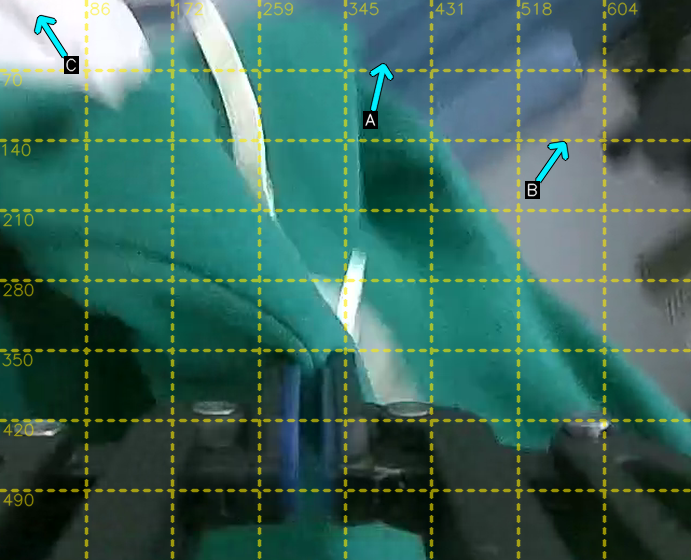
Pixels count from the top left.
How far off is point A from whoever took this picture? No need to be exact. 2.2 metres
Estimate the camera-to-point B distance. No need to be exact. 2.3 metres
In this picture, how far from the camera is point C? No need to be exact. 0.5 metres
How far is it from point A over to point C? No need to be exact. 1.7 metres
